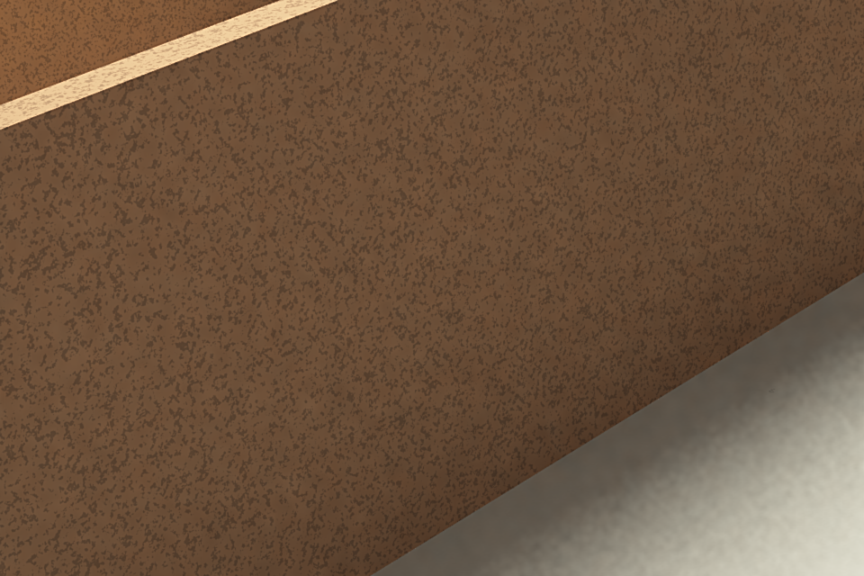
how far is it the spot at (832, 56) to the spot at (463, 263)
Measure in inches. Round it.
About 5 inches, straight-line.
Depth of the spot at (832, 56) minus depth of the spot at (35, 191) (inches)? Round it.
About 6 inches further away.
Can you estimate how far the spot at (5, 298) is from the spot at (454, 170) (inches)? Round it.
It comes to 4 inches.
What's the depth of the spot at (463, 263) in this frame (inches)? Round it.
17 inches.
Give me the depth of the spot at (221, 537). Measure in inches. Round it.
Around 16 inches.
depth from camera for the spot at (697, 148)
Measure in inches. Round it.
Around 19 inches.
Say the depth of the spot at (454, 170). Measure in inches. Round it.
17 inches, roughly.
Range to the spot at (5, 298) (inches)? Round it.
Roughly 14 inches.
